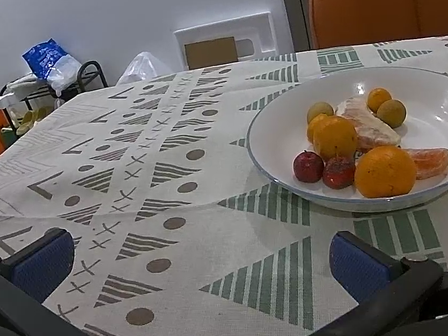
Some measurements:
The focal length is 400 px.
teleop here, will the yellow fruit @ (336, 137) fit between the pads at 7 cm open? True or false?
True
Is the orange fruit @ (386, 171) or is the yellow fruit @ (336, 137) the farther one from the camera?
yellow fruit
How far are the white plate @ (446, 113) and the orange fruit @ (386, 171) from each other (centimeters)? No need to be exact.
12
